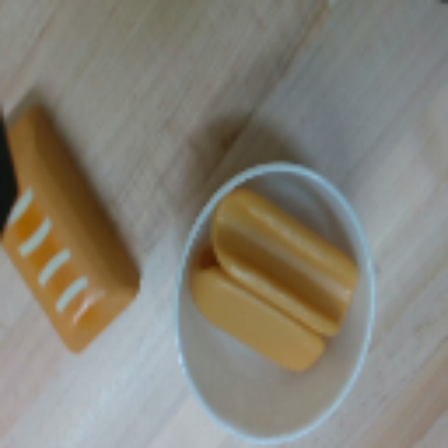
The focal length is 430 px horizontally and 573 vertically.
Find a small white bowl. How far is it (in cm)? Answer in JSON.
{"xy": [257, 400], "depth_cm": 25.1}
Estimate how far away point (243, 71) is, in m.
0.251
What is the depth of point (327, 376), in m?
0.246
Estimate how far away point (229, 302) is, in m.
0.239
